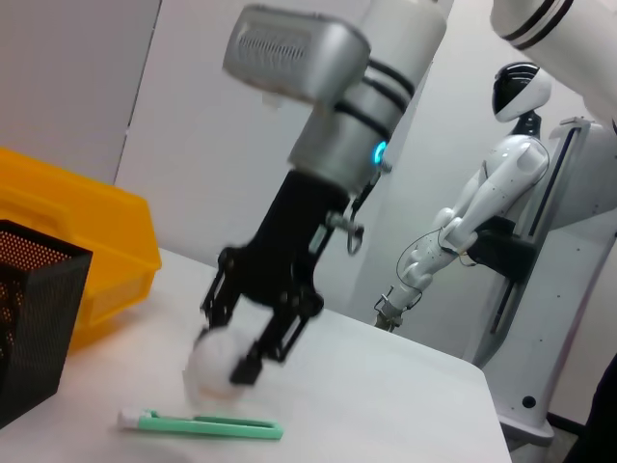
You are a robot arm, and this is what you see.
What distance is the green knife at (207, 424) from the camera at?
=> I'd say 43.2 centimeters.
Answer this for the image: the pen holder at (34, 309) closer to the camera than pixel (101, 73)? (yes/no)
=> Yes.
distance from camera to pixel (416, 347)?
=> The depth is 80.4 centimeters.
